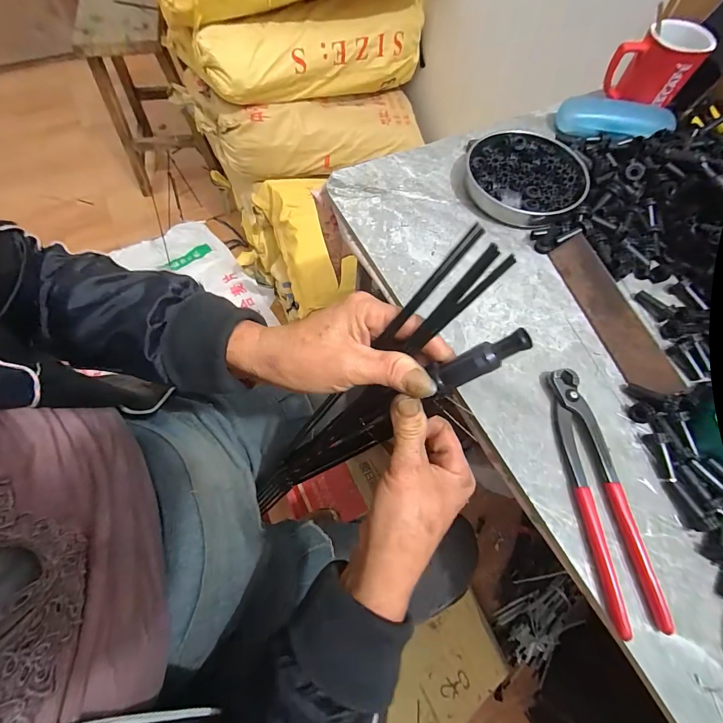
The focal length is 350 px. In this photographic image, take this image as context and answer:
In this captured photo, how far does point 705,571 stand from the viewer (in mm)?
274

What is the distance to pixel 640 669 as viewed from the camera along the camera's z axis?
25.1 centimetres

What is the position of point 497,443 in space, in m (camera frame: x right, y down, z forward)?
(0.120, 0.072, 0.307)

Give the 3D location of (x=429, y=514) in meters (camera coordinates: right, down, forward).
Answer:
(0.043, 0.096, 0.219)

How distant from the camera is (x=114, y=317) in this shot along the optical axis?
0.812 feet

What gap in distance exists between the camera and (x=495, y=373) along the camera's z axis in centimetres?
33.3

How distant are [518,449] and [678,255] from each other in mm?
313

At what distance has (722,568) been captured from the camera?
274mm

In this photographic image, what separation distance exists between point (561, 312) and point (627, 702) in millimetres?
738

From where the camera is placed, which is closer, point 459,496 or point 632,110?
point 459,496

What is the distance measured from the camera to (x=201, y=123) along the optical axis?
0.94m

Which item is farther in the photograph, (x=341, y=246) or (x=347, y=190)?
(x=341, y=246)

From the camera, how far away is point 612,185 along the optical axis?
1.342ft

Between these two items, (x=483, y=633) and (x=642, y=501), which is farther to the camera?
(x=483, y=633)

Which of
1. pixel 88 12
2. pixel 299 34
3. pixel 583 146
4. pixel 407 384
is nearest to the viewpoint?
pixel 407 384

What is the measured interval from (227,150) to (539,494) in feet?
3.74

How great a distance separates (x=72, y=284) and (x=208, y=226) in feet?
4.53

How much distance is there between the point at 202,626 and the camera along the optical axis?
279mm

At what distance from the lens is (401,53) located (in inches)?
40.01

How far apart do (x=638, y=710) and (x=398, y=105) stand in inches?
61.38

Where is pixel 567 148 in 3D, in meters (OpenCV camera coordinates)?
(0.261, -0.270, 0.443)

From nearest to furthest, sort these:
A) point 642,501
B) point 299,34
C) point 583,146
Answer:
point 642,501
point 583,146
point 299,34

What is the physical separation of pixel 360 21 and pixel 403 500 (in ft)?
3.89
